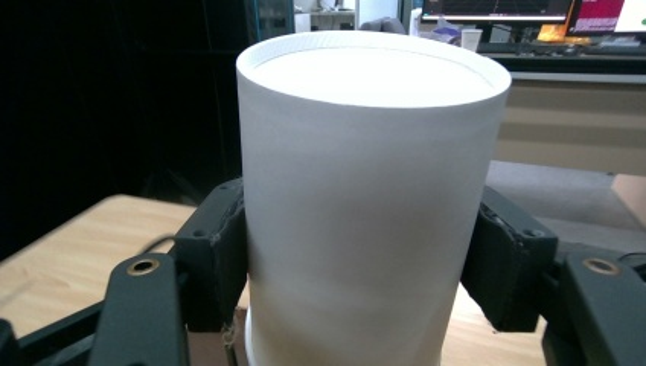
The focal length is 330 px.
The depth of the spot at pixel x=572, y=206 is 1680 mm.
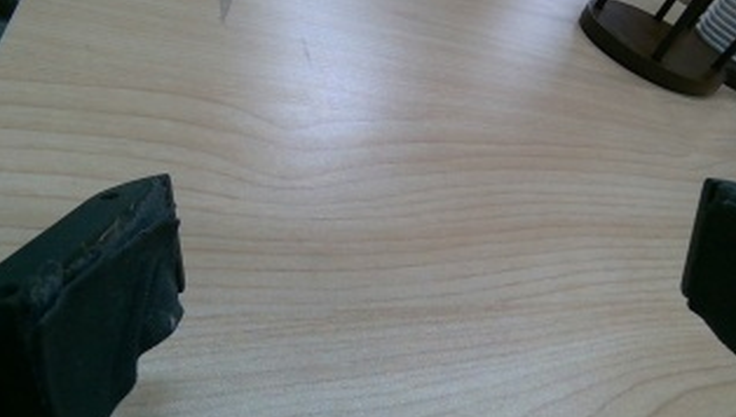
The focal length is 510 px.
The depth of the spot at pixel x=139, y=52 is 185 mm.
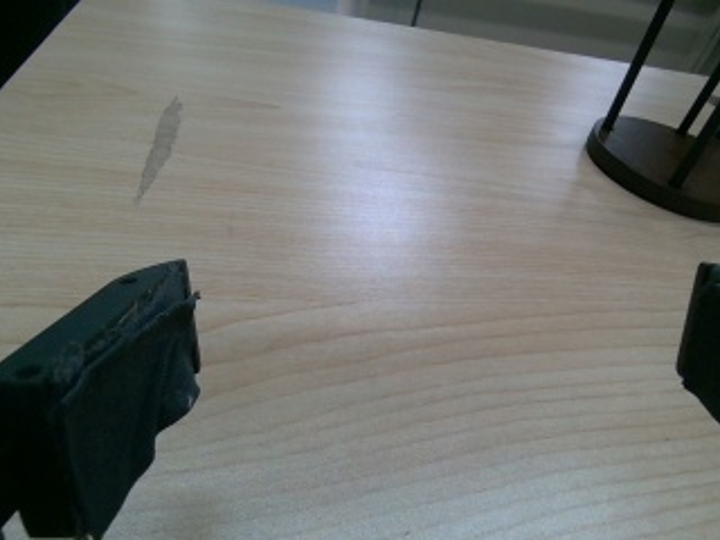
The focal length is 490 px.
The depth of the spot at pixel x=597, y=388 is 159 mm.
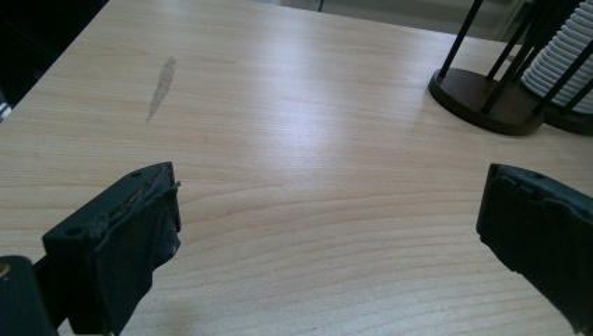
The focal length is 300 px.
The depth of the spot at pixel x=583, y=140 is 291 mm.
